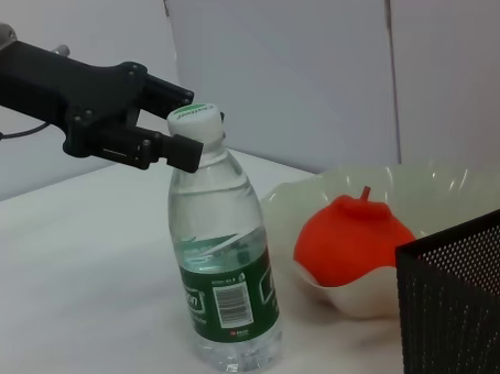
The actual length of the bottle is close to 18 cm.
The direct distance between the bottle @ (216, 220) and the fruit plate @ (433, 196) works out to 25 cm.
Between the fruit plate and the bottle, the lens is nearest to the bottle.
Measured across, the bottle comes to 6 cm.
